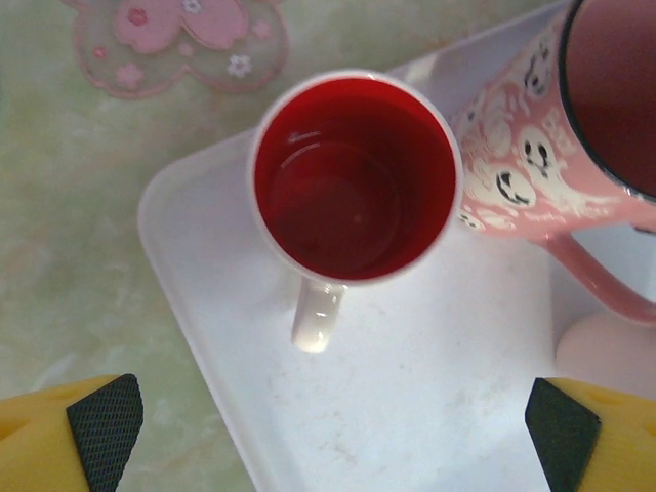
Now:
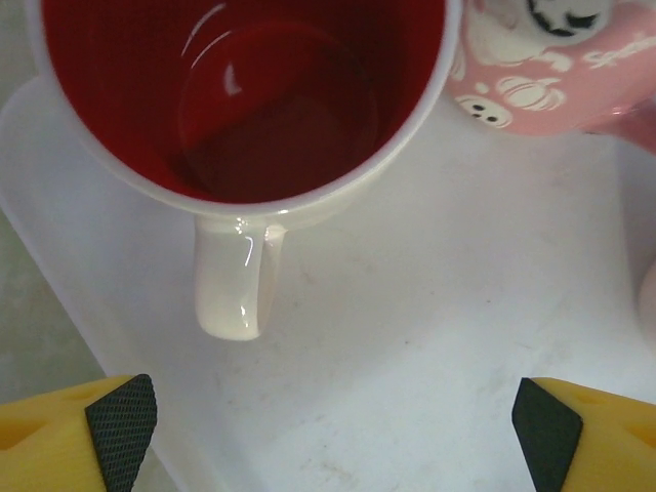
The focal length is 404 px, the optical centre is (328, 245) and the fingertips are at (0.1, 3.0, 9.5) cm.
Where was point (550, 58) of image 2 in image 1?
[507, 209]
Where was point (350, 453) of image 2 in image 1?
[355, 441]
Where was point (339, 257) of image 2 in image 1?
[364, 304]
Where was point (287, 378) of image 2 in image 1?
[318, 383]
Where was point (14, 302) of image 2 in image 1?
[131, 310]
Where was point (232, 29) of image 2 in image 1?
[318, 142]
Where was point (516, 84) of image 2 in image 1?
[488, 213]
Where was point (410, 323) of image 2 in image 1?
[405, 353]
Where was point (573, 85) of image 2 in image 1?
[519, 223]
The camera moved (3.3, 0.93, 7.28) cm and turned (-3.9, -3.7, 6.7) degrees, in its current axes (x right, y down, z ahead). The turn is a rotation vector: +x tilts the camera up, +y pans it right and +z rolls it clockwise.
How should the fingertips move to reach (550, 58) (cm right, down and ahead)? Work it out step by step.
In image 1: (507, 209)
Lens distortion: small
With the camera's turn undone = (507, 209) rotated by (3.9, 3.7, -6.7) degrees = (534, 156)
Disparity in y = 156 − 58 = 98 px
Pixels from centre = 156 − 245 = -89 px
Depth = (focal length × move down − pixels from centre × move ahead) ÷ disparity = (404 × 0.93 − (-89) × 7.28) ÷ 98 = (375.72 − (-647.92)) ÷ 98 = 1023.64 ÷ 98 = 10.4 cm
Right of the camera = (x − centre x) × depth ÷ focal length = (550 − 328) × 10.4 ÷ 404 = 5.7 cm
Down from the camera = (y − centre y) × depth ÷ focal length = (58 − 245) × 10.4 ÷ 404 = -4.8 cm
From the fingertips = (right, down, depth) − fingertips = (5.7, -4.8, 10.4) − (0.1, 3.0, 9.5) = (5.6, -7.8, 0.9) cm
Between the fingers? no
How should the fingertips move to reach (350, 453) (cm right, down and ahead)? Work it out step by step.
In image 1: (355, 441)
Lens distortion: small
With the camera's turn undone = (355, 441) rotated by (3.9, 3.7, -6.7) degrees = (401, 404)
Disparity in x = 401 − 350 = 51 px
Pixels from centre = 401 − 328 = 73 px
Depth = (focal length × move right − pixels from centre × move ahead) ÷ disparity = (404 × 3.3 − 73 × 7.28) ÷ 51 = (1333.2 − 531.44) ÷ 51 = 801.76 ÷ 51 = 15.7 cm
Right of the camera = (x − centre x) × depth ÷ focal length = (350 − 328) × 15.7 ÷ 404 = 0.9 cm
Down from the camera = (y − centre y) × depth ÷ focal length = (453 − 245) × 15.7 ÷ 404 = 8.1 cm
From the fingertips = (right, down, depth) − fingertips = (0.9, 8.1, 15.7) − (0.1, 3.0, 9.5) = (0.8, 5.1, 6.2) cm
Between the fingers? no
